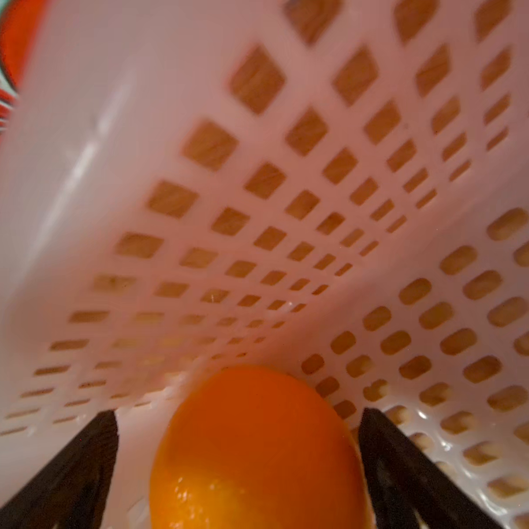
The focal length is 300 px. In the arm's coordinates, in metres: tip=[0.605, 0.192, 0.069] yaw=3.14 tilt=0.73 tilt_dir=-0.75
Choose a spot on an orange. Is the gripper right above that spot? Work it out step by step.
Orange: at (256, 457)
Spot straight below the gripper: (242, 427)
Offset right in the picture ≈ 0.010 m
Offset up in the picture ≈ -0.002 m
Picture right, in the arm's axes = (cos(yaw), sin(yaw)) = (cos(3.14), sin(3.14)) = (-1.000, 0.002)
Picture up, in the arm's axes = (-sin(yaw), cos(yaw)) = (-0.002, -1.000)
Move = offset right * picture right + offset up * picture up = 0.010 * (-1.000, 0.002) + (-0.002) * (-0.002, -1.000) = (-0.010, 0.002) m
Goal = tip + move = (0.605, 0.192) + (-0.010, 0.002) = (0.595, 0.194) m
Distance to move = sqrt((-0.010)^2 + 0.002^2) = 0.010 m
Lined up (within 0.02 m)? 0.010 < 0.02, so yes
